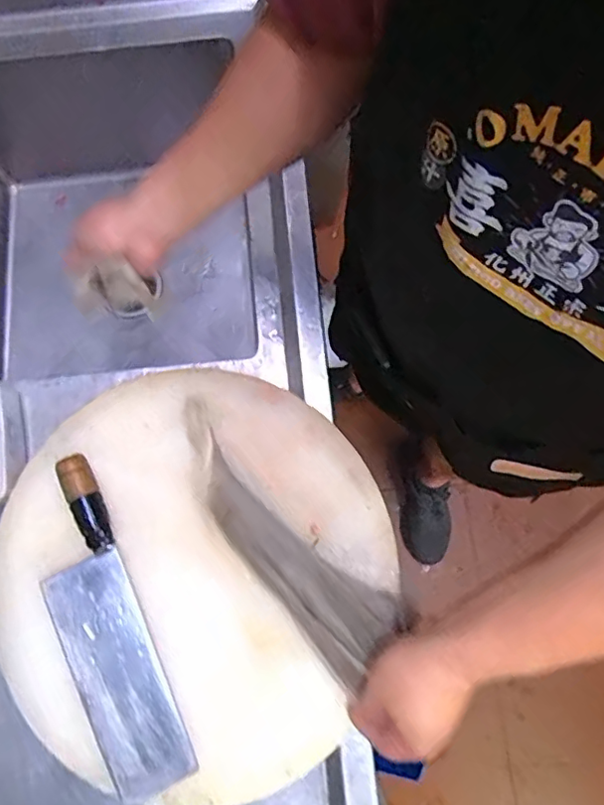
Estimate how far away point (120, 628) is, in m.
0.496
